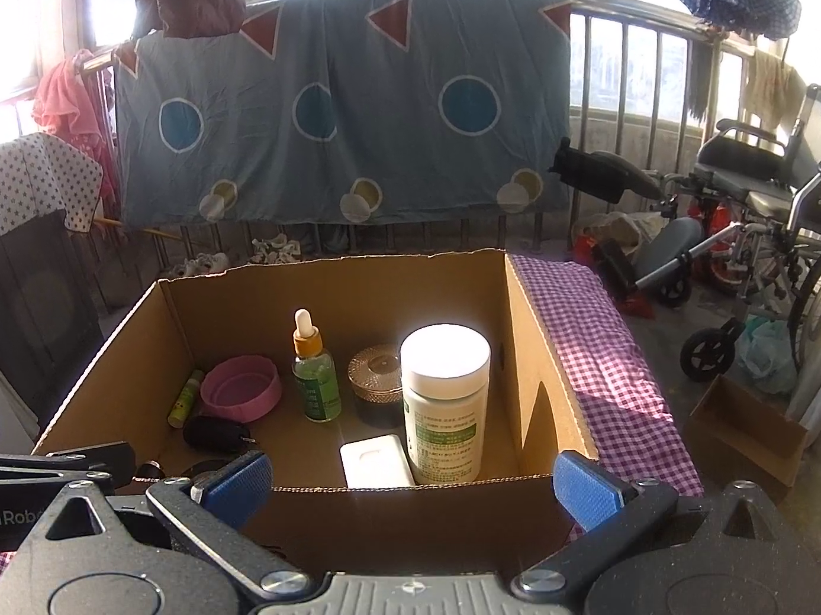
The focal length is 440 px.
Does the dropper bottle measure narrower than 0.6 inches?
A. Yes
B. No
B
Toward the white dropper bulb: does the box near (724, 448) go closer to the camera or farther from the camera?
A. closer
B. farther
A
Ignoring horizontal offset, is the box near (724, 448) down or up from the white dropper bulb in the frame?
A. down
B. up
A
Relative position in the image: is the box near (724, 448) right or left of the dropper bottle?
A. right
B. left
A
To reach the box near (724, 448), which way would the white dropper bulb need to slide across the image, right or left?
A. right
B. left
A
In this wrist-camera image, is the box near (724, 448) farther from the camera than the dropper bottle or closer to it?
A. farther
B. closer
A
